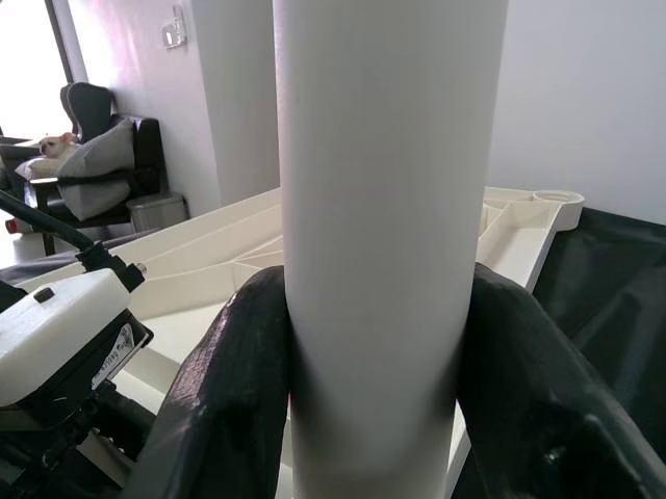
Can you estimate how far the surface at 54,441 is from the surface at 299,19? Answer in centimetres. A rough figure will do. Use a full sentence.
distance from the surface at 299,19 to the surface at 54,441 is roughly 16 centimetres
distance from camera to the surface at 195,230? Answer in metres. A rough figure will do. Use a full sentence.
The surface at 195,230 is at a depth of 0.42 metres.
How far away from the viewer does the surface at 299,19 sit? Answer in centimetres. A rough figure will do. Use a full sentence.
The depth of the surface at 299,19 is 6 centimetres.
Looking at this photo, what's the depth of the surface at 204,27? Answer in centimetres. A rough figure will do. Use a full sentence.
Relative to the camera, the surface at 204,27 sits at a depth of 98 centimetres.
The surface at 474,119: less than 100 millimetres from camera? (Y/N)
Y
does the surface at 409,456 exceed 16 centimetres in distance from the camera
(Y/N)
N
